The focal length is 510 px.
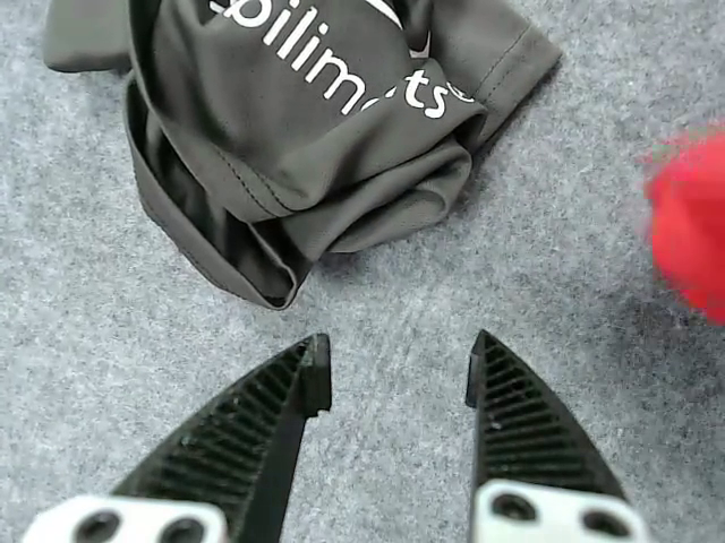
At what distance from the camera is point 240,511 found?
0.08m

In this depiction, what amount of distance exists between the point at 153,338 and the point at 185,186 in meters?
0.09

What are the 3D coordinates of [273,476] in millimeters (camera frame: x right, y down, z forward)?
(-14, 38, 94)

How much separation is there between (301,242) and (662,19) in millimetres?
173

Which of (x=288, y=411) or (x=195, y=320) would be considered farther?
(x=195, y=320)

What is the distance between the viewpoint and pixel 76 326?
0.24 meters

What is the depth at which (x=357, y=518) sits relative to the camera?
0.755 feet

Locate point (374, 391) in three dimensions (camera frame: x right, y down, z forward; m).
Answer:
(0.011, 0.056, 0.229)

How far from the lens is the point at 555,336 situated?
21.9 centimetres

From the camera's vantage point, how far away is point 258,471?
0.09 m

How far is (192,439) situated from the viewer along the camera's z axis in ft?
0.30

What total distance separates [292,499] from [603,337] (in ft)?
0.50

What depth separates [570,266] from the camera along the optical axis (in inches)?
8.56

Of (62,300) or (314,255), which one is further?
(62,300)

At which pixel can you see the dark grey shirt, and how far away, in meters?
[317, 125], 0.181 meters

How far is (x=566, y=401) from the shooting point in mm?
219

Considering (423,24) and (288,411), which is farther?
(423,24)

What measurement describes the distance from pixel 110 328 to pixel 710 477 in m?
0.27
